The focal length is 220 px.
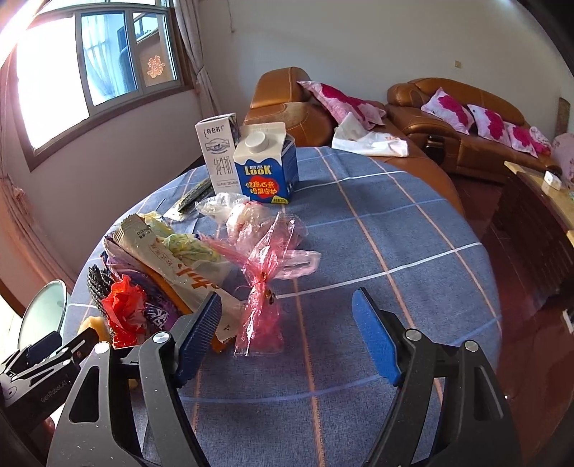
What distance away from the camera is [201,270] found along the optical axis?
195 mm

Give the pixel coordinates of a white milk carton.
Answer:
(217, 150)

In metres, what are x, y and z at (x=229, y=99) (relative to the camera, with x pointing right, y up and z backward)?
(-0.632, 1.583, -2.173)

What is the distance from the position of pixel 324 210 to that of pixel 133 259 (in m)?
0.23

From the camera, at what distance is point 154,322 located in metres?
0.15

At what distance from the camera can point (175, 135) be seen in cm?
174.1

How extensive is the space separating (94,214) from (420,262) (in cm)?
157.1

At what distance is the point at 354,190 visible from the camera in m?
0.31

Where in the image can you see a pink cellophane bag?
(257, 306)

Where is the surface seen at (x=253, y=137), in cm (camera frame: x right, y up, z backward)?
(-4.0, 13.0, -27.2)

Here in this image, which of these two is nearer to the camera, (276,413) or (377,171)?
(276,413)

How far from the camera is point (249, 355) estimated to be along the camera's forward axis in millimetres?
159

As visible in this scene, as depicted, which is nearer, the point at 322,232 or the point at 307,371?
the point at 307,371

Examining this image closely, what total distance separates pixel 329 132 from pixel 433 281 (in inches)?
44.67

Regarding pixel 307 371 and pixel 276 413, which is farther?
pixel 307 371

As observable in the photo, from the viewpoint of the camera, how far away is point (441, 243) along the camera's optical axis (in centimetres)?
20.4

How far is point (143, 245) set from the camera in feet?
0.55

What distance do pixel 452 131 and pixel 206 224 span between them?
182.8 centimetres

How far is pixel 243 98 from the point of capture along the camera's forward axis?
217.5 centimetres

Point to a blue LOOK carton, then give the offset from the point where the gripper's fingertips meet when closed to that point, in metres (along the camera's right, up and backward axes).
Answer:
(266,165), offset (-0.025, 0.130, -0.157)
